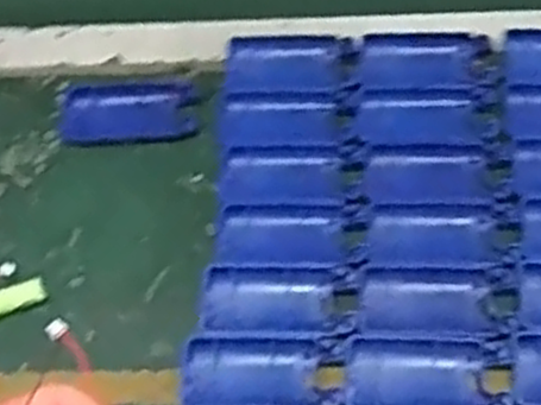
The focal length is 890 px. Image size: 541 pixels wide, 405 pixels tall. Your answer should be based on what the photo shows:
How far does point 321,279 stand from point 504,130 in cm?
16.4

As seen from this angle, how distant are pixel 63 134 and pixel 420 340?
0.285 m

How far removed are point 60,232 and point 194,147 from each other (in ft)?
0.348

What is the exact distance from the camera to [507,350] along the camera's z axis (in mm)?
530

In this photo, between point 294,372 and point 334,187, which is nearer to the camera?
point 294,372

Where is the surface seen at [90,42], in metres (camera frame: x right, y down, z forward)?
(-0.137, -0.122, 0.675)

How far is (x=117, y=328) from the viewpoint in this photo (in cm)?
57.0

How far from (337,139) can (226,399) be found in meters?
0.187

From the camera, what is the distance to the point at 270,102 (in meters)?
0.627

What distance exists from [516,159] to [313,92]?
0.483 feet

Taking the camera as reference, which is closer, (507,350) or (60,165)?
(507,350)

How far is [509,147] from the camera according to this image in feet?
1.940

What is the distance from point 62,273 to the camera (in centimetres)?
58.6

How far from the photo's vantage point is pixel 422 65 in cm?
63.0

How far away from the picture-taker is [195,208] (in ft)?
1.972

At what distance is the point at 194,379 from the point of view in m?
0.543

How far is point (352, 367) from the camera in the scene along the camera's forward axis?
20.97 inches

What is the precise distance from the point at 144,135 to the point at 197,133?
0.124 feet

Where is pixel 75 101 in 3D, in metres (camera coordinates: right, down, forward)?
(-0.140, -0.073, 0.642)

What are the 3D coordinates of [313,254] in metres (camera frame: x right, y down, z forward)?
(0.027, 0.033, 0.570)
